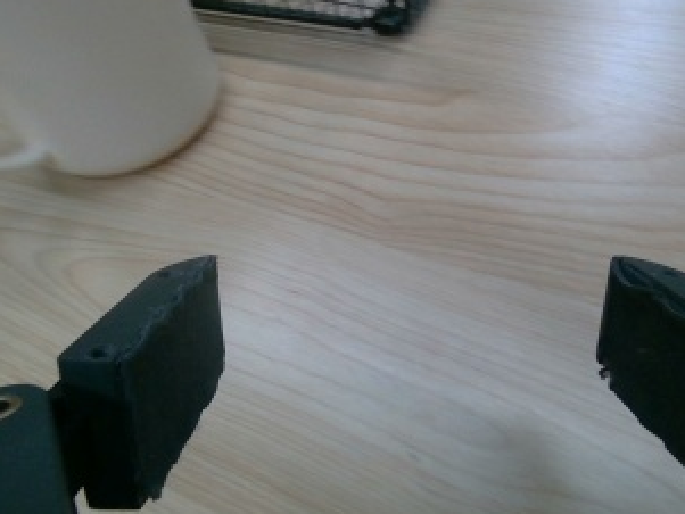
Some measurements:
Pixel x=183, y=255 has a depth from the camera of seven inches.
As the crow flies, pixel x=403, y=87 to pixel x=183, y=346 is six inches.
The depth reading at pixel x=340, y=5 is ten inches.
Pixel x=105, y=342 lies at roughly three inches from the camera.
